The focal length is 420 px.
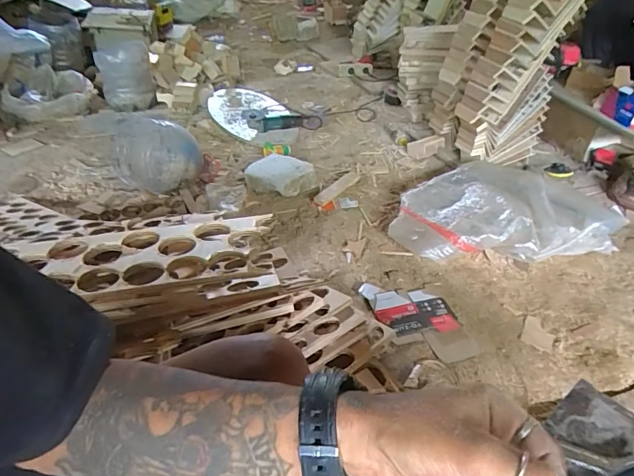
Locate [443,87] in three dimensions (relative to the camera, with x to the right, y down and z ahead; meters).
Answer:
(0.516, -0.612, 1.718)

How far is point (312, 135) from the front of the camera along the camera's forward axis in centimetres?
205.2

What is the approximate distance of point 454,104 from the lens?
1688mm

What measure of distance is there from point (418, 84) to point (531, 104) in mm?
683

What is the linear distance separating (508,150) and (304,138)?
91.0 centimetres

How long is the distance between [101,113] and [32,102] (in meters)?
0.326

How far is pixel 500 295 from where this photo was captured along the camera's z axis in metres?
1.183

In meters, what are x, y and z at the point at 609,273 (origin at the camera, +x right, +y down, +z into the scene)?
(0.887, 0.106, 1.281)

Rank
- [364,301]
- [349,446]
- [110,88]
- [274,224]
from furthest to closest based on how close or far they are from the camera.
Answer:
1. [110,88]
2. [274,224]
3. [364,301]
4. [349,446]

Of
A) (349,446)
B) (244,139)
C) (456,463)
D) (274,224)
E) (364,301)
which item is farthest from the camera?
(244,139)

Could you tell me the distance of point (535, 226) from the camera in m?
1.249

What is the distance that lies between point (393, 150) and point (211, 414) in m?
1.744

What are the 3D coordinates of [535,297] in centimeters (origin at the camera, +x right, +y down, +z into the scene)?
(61.6, 16.7, 118.9)

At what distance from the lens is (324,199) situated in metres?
1.491

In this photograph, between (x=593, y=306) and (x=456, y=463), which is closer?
(x=456, y=463)

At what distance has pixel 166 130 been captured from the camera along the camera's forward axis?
1.513m

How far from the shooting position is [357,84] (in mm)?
2488

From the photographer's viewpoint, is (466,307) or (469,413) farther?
(466,307)

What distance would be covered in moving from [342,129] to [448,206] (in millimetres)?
891

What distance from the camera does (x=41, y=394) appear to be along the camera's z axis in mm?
255

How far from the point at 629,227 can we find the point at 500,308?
0.731m

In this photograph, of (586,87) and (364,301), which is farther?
(586,87)

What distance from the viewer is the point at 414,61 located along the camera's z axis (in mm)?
2093
